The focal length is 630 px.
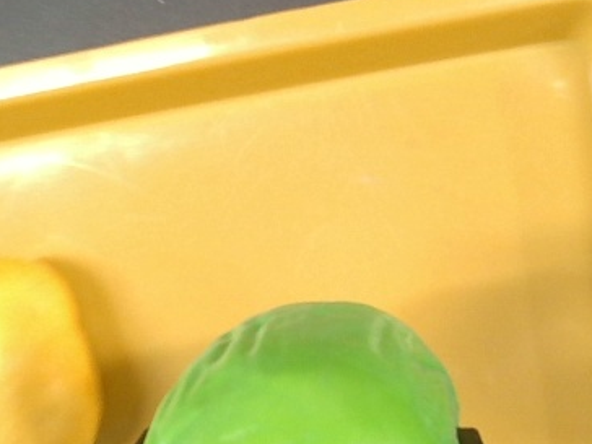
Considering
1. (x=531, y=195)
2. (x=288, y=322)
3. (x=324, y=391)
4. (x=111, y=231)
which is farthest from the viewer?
(x=111, y=231)

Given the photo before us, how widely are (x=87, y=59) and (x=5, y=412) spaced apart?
13.8cm

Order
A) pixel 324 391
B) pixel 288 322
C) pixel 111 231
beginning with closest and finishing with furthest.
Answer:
1. pixel 324 391
2. pixel 288 322
3. pixel 111 231

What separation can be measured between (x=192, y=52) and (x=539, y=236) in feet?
0.531

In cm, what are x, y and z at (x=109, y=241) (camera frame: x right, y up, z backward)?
(-8.2, -0.9, -28.6)

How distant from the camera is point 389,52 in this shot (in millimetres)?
255

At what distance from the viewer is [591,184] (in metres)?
0.260

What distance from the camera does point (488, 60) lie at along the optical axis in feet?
0.860

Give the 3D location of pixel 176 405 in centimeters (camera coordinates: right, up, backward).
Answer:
(-2.4, -3.6, -12.5)

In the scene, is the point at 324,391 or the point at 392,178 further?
the point at 392,178

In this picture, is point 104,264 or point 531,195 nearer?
point 531,195

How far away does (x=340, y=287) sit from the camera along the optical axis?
0.906 feet

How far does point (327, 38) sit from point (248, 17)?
0.045 m

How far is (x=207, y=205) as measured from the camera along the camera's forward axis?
0.280 m

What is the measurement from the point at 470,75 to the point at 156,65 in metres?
0.128

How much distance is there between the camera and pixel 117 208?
0.933 feet

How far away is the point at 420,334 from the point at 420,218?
0.051 m

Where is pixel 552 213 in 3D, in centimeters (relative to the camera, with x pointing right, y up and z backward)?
(11.0, 0.3, -26.2)

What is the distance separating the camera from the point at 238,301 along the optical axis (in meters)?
0.282

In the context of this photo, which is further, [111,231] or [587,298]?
[111,231]

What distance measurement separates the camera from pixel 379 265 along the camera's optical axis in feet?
0.897

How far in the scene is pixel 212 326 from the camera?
28.4cm

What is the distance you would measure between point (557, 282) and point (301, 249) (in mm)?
112
